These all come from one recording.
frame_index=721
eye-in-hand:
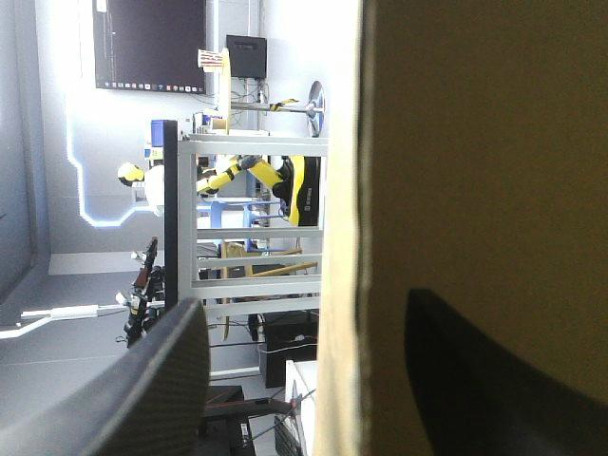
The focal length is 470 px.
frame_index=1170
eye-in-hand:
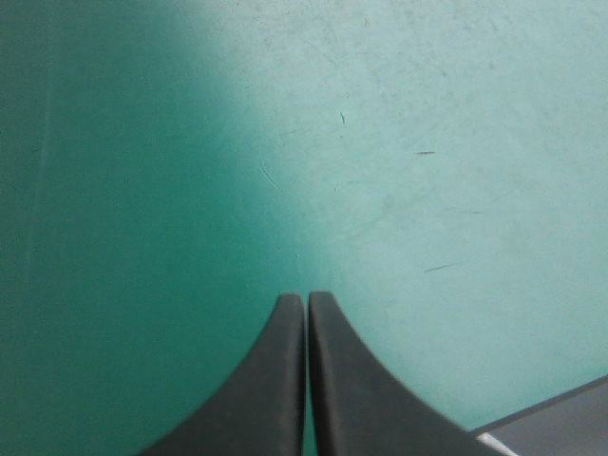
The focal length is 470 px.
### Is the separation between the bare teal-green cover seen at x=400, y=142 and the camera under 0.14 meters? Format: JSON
{"answer": false}

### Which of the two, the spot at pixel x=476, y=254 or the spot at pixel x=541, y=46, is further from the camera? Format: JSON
{"answer": "spot at pixel x=541, y=46"}

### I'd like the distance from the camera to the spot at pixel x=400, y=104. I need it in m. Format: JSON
{"answer_m": 0.26}

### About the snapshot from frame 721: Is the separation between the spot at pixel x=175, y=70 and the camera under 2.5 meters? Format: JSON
{"answer": false}

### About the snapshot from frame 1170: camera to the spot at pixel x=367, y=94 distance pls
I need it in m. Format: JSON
{"answer_m": 0.27}

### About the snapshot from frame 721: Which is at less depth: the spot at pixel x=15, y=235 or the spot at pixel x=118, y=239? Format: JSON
{"answer": "spot at pixel x=15, y=235"}

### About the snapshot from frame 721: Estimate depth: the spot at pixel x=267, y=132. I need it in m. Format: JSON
{"answer_m": 5.02}

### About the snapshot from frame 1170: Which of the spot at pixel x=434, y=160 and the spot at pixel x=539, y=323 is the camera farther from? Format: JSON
{"answer": "spot at pixel x=434, y=160"}

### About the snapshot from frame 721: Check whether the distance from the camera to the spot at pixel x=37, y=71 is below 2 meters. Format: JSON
{"answer": false}

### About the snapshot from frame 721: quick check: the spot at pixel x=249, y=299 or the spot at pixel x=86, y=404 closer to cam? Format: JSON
{"answer": "spot at pixel x=86, y=404"}

